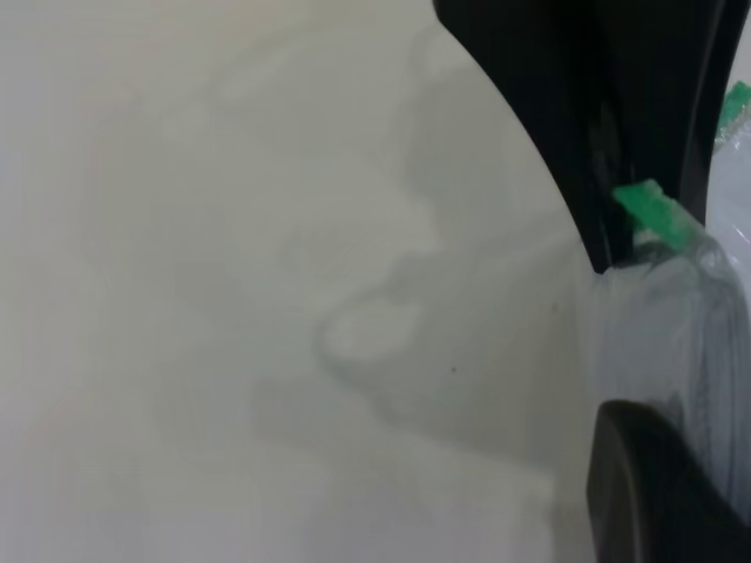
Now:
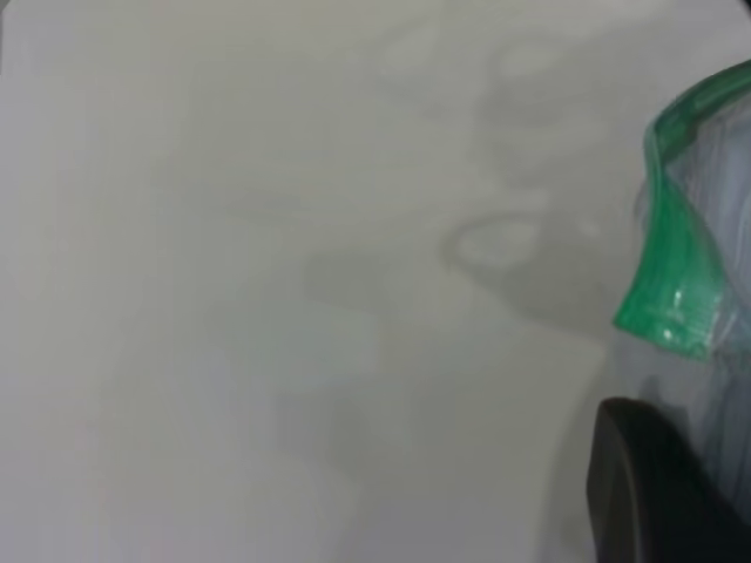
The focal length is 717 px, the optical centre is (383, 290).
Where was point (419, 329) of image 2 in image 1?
[373, 373]
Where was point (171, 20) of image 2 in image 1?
[78, 59]
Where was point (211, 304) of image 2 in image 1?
[151, 371]
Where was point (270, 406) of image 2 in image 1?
[224, 479]
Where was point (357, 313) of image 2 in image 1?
[306, 364]
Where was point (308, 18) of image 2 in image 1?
[221, 40]
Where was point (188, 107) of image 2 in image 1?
[104, 153]
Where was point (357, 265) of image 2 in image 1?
[300, 310]
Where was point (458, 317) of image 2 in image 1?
[412, 356]
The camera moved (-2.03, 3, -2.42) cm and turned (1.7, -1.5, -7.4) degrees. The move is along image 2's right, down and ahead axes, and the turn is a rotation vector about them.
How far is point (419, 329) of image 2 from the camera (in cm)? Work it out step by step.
Match in image 1: (373, 373)
Lens distortion: small
With the camera's turn undone = (373, 373) rotated by (-1.7, 1.5, 7.4) degrees = (380, 394)
Disparity in y = 394 - 329 = 65 px
Pixels from centre = 394 - 290 = 104 px
Depth = (focal length * move down - pixels from centre * move ahead) / disparity = (717 * 3 - 104 * (-2.42)) / 65 = (2151 - (-251.68)) / 65 = 2402.68 / 65 = 37.0 cm
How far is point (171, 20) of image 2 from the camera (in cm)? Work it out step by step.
Match in image 1: (78, 59)
Lens distortion: small
With the camera's turn undone = (78, 59) rotated by (-1.7, 1.5, 7.4) degrees = (133, 49)
Disparity in x = 133 - 171 = -38 px
Pixels from centre = 133 - 383 = -250 px
Depth = (focal length * move right - pixels from centre * move ahead) / disparity = (717 * (-2.03) - (-250) * (-2.42)) / (-38) = (-1455.51 - 605) / (-38) = -2060.51 / (-38) = 54.2 cm
